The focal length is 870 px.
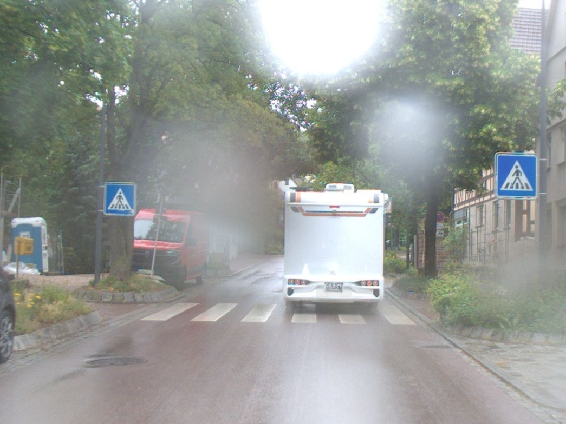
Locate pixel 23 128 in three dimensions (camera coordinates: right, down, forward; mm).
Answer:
(-3501, -1066, 12089)

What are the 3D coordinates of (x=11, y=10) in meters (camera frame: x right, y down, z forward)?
(-3.38, -2.40, 11.25)

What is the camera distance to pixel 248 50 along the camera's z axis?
24383mm

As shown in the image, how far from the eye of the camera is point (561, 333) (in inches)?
541

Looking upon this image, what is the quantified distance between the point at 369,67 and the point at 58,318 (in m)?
13.3

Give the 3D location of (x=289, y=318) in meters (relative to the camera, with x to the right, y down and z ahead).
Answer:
(0.13, 2.13, 18.18)

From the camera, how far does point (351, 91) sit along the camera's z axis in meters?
25.8

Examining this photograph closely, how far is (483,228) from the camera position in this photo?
38.2 meters

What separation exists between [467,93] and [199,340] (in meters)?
13.4

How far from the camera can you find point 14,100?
38.3ft

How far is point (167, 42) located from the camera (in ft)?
73.3

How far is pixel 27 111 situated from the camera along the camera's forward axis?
1179cm

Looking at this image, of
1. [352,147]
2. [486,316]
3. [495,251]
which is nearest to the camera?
[486,316]

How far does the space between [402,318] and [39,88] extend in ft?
30.9

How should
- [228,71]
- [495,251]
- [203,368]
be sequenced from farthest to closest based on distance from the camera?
1. [495,251]
2. [228,71]
3. [203,368]

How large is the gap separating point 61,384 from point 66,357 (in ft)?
7.22

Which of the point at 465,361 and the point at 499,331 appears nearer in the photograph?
the point at 465,361

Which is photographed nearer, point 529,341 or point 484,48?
point 529,341

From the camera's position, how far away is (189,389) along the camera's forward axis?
372 inches

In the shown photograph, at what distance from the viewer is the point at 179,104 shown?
22.5 metres

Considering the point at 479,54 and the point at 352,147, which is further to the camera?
the point at 352,147

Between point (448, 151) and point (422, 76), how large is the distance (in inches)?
85.6

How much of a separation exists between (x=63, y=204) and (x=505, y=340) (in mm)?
31793
